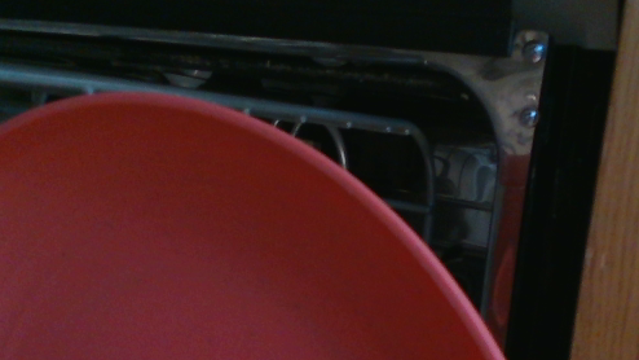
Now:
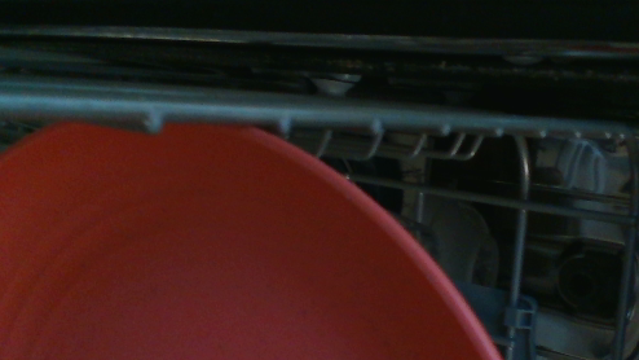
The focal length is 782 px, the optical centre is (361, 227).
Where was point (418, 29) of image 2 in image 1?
[240, 29]
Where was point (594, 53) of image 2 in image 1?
[382, 58]
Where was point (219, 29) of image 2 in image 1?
[71, 22]
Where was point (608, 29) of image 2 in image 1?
[390, 36]
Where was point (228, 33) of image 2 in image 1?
[79, 26]
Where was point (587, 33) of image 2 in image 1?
[375, 39]
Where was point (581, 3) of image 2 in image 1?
[369, 13]
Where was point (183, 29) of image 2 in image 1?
[39, 21]
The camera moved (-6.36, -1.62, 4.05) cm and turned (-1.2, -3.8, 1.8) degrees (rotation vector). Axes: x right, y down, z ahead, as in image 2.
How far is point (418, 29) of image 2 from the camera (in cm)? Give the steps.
Match in image 1: (240, 29)
Lens distortion: small
With the camera's turn undone = (240, 29) rotated by (1.2, 3.8, -1.8) degrees = (286, 16)
Shift in x = 286 - 418 = -132 px
Pixels from centre = 286 - 361 = -75 px
Depth = (focal length * move right - pixels from centre * move ahead) / shift = (782 * (-6.36) - (-75) * 4.05) / (-132) = (-4973.52 - (-303.75)) / (-132) = -4669.77 / (-132) = 35.4 cm
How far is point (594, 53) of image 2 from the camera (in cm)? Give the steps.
Match in image 1: (382, 58)
Lens distortion: small
With the camera's turn undone = (382, 58) rotated by (1.2, 3.8, -1.8) degrees = (429, 39)
Shift in x = 429 - 594 = -165 px
Pixels from centre = 429 - 361 = 68 px
Depth = (focal length * move right - pixels from centre * move ahead) / shift = (782 * (-6.36) - 68 * 4.05) / (-165) = (-4973.52 - 275.4) / (-165) = -5248.92 / (-165) = 31.8 cm
